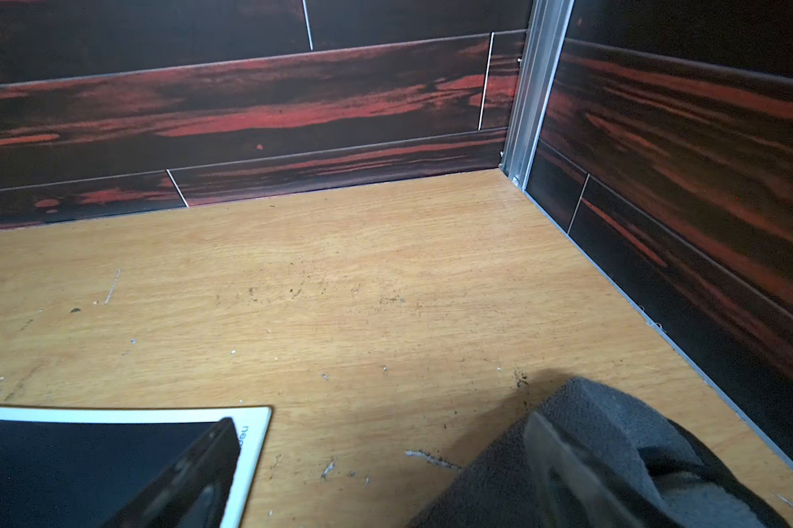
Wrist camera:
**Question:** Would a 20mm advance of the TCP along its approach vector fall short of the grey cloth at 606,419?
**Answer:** yes

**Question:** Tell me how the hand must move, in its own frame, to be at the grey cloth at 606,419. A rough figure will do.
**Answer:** 113mm right, 38mm down and 34mm forward

